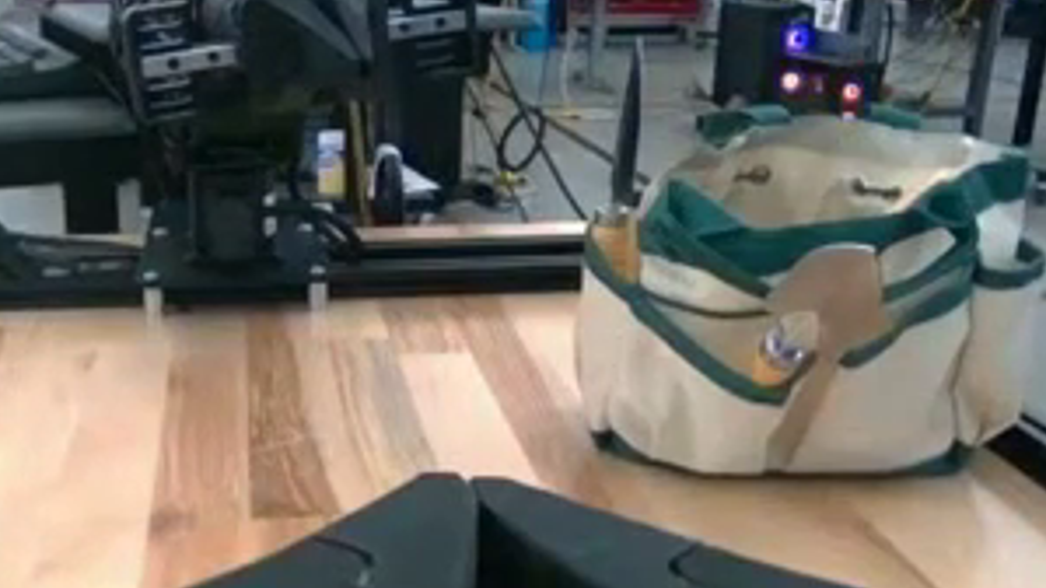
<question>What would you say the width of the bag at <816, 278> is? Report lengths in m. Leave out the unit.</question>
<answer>0.202</answer>
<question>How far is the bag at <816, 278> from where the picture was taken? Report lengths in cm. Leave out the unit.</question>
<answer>44.9</answer>
